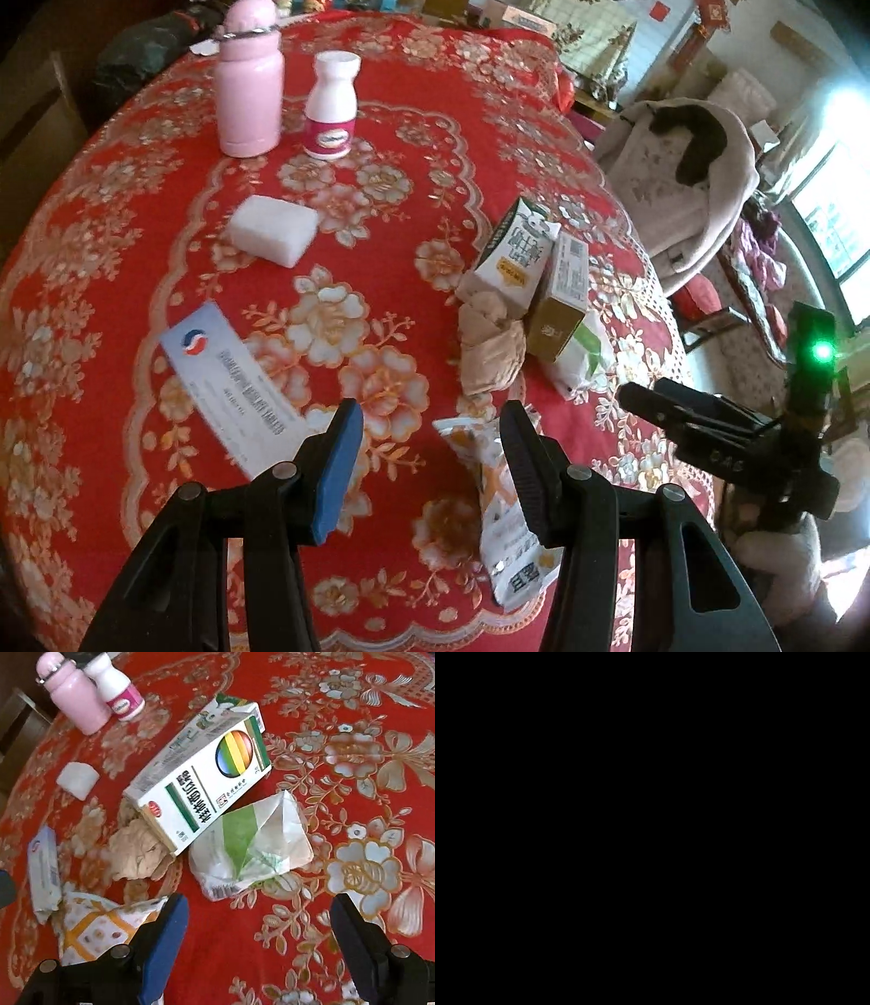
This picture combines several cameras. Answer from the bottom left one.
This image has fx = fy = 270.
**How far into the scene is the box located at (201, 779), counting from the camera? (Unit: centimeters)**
16.8 centimeters

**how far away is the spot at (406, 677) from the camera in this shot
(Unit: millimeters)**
205 millimeters

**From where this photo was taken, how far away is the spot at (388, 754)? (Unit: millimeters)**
175 millimeters

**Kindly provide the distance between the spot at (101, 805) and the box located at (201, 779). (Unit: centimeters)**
17.4 centimeters

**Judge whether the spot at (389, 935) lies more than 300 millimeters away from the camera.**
No

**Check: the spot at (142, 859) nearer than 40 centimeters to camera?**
Yes

